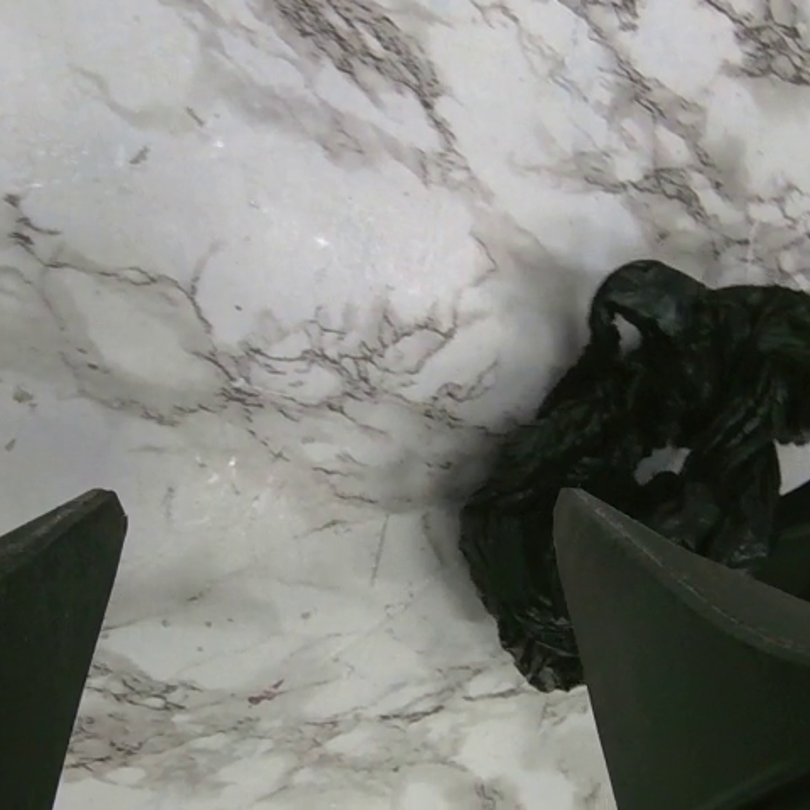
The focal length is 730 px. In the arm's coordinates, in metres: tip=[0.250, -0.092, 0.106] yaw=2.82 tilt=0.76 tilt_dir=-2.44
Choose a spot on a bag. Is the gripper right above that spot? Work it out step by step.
Bag: at (662, 405)
Where the gripper would land: (211, 408)
Error right in the image ~ 0.154 m
Error up in the image ~ -0.007 m
Image right, in the arm's axes = (cos(yaw), sin(yaw)) = (cos(2.82), sin(2.82)) = (-0.949, 0.316)
Image up, in the arm's axes = (-sin(yaw), cos(yaw)) = (-0.316, -0.949)
Move = error right * image right + error up * image up = 0.154 * (-0.949, 0.316) + (-0.007) * (-0.316, -0.949) = (-0.144, 0.055) m
Goal = tip + move = (0.250, -0.092) + (-0.144, 0.055) = (0.106, -0.037) m
Length of the move = sqrt((-0.144)**2 + 0.055**2) = 0.154 m
Lined up (within 0.02 m)? 0.154 >= 0.02, so no
